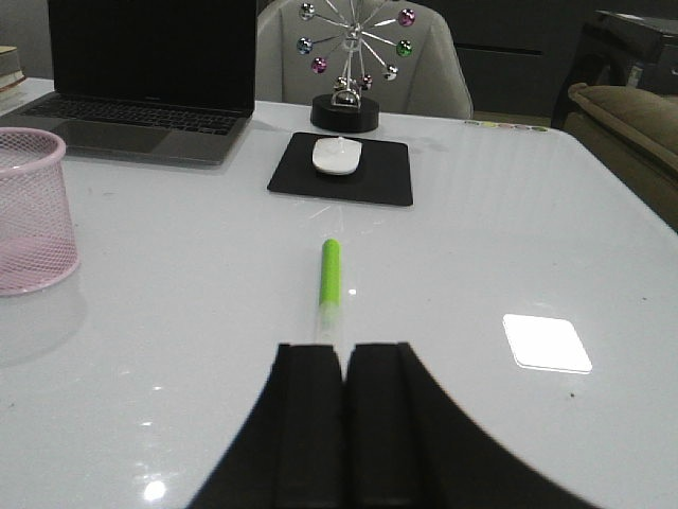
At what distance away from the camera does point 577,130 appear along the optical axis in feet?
5.151

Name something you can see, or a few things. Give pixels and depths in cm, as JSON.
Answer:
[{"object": "holder", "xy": [32, 210], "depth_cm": 36.7}, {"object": "green marker", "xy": [331, 274], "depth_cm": 42.6}]

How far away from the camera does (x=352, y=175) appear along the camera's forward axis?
0.629m

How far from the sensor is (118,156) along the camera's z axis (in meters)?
0.616

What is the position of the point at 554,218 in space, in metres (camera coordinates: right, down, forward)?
(0.241, -0.026, 0.577)

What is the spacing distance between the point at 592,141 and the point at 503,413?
1.358 meters

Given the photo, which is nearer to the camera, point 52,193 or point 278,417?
point 278,417

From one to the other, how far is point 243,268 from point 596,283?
313 mm

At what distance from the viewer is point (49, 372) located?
326 millimetres

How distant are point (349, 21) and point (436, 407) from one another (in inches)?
41.41

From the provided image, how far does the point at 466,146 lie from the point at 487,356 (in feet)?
1.484

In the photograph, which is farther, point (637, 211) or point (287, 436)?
point (637, 211)

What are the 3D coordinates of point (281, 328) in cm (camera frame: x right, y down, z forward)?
(-4.0, 6.3, 38.0)

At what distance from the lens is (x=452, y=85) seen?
0.916m

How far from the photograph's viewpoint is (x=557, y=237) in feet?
1.773

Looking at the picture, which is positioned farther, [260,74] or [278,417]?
[260,74]

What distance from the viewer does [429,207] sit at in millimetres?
574

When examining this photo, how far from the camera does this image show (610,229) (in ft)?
1.855
